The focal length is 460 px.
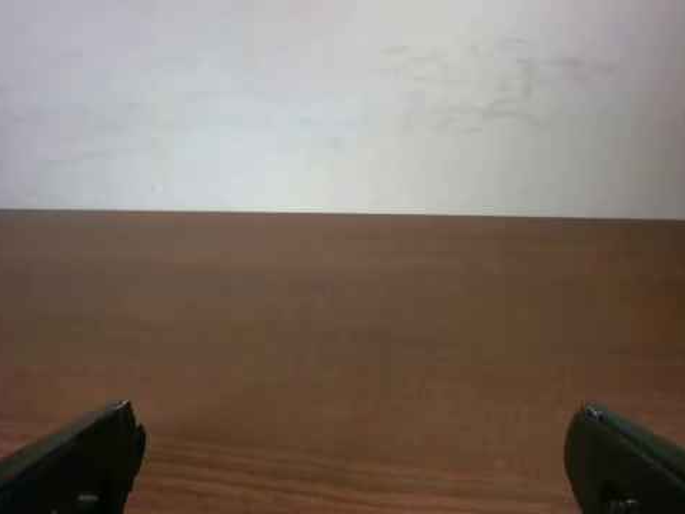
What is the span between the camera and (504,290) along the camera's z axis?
0.452 meters

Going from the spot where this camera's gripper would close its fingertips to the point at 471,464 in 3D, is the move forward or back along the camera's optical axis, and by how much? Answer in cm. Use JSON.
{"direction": "forward", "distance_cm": 19.0}

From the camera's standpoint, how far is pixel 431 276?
1.582 feet

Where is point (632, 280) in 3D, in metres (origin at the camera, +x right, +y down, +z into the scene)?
(0.293, 0.024, 0.458)

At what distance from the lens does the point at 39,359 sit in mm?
392

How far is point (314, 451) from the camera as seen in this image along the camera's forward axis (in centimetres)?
29.8

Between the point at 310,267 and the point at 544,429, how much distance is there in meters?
0.284

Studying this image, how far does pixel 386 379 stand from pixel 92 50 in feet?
1.744

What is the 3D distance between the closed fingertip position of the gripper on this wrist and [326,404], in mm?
248

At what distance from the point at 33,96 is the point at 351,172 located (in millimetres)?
428

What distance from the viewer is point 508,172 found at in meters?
0.578

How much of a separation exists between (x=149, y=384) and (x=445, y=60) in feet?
1.479

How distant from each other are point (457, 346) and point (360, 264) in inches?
6.36

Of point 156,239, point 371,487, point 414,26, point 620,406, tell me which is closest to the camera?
point 371,487

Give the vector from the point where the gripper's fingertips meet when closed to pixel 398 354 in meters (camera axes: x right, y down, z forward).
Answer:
(0.044, 0.045, 0.282)

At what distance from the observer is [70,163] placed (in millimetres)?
650

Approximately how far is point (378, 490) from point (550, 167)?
45.5 centimetres

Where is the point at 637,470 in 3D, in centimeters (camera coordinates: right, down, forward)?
(4.7, 3.4, 7.2)

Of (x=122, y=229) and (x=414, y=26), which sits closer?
(x=414, y=26)

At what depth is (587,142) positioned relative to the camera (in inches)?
21.58

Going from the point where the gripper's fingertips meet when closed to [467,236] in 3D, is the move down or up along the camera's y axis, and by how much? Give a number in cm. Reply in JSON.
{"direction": "up", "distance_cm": 6.0}

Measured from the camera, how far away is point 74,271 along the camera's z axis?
20.50 inches

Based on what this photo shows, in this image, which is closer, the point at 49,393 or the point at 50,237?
the point at 49,393

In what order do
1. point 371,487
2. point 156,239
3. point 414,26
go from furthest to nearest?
point 156,239
point 414,26
point 371,487

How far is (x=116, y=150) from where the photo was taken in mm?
631

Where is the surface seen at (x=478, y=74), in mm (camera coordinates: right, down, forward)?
(157, -210, 527)

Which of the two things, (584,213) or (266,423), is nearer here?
(266,423)
